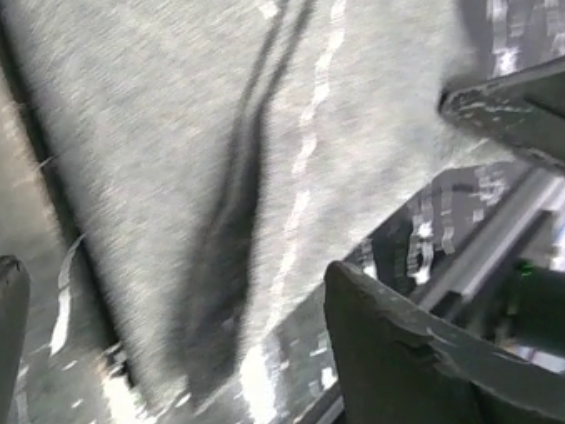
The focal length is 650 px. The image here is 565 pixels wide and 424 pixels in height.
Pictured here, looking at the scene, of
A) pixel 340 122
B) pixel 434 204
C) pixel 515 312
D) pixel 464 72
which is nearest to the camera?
pixel 340 122

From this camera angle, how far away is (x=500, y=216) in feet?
1.67

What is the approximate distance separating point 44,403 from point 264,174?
0.351 feet

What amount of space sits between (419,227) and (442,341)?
0.30 meters

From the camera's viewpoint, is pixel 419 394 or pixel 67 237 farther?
pixel 67 237

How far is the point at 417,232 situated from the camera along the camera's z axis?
0.39 meters

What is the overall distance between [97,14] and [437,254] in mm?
302

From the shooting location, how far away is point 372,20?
275 millimetres

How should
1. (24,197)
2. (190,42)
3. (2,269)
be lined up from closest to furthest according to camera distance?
(2,269), (24,197), (190,42)

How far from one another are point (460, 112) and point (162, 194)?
16.4 centimetres

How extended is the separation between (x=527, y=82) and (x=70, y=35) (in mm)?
222

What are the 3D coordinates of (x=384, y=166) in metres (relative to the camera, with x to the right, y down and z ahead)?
(0.042, -0.020, 0.284)

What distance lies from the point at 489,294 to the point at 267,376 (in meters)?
0.26

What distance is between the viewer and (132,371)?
0.22 metres

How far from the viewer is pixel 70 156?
177mm

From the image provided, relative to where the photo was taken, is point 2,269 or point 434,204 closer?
point 2,269

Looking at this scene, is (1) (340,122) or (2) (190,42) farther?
(1) (340,122)

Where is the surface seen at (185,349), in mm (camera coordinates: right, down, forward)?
(-36, 51, 242)

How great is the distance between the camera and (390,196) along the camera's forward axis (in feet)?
0.94

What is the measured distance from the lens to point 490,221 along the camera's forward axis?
49.2cm

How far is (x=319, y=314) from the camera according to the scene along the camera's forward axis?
318 mm

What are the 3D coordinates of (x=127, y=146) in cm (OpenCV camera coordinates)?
(-4.7, -2.0, 19.2)

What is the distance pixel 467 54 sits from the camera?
33.7cm
